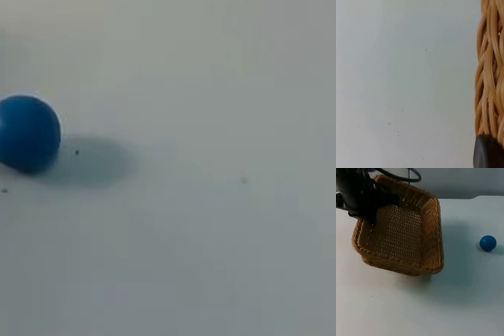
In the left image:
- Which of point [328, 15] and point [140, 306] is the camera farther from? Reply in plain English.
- Seen from the camera, of point [328, 15] and point [140, 306] the further one is point [328, 15].
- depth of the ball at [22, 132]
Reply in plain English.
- The range from the camera to the ball at [22, 132] is 0.505 m.
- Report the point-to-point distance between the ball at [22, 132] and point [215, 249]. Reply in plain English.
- The segment joining the ball at [22, 132] and point [215, 249] has a length of 0.124 m.
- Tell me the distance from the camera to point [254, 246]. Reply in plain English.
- The camera's distance to point [254, 246] comes out to 0.488 m.
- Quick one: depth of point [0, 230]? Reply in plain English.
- Measured from the camera, point [0, 230] is 0.499 m away.
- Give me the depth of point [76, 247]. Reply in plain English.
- Point [76, 247] appears at a camera distance of 0.489 m.
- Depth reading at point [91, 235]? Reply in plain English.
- The scene depth at point [91, 235] is 0.495 m.
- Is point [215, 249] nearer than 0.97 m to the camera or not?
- yep
